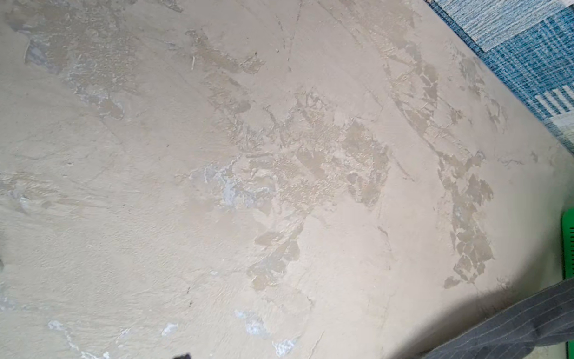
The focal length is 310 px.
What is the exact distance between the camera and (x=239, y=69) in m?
0.306

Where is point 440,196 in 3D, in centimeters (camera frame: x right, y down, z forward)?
(20.7, 2.2, 41.4)

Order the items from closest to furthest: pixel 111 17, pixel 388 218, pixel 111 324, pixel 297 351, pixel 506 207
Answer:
pixel 111 324
pixel 111 17
pixel 297 351
pixel 388 218
pixel 506 207

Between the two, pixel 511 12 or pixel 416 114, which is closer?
pixel 416 114

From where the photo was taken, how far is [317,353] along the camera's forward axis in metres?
0.303

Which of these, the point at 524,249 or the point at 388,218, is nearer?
the point at 388,218

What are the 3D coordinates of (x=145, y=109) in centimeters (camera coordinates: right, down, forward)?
(-11.6, -5.3, 26.4)

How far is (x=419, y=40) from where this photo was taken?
435 mm

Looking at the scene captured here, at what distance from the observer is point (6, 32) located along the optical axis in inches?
9.07

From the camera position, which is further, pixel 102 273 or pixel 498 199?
pixel 498 199

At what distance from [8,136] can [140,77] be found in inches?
3.84

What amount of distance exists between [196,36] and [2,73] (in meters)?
0.143

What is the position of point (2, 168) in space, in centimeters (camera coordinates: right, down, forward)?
(-19.3, -0.7, 21.8)

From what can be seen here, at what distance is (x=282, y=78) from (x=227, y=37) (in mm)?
63

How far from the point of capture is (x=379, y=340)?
339 mm

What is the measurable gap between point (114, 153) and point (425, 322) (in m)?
0.377

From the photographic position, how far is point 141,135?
260mm

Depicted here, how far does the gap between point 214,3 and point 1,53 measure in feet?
0.553

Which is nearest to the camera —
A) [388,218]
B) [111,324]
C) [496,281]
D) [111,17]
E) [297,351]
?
[111,324]

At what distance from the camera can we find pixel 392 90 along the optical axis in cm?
39.6

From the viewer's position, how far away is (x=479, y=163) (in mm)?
463

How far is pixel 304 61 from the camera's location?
0.342m

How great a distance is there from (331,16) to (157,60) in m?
0.204
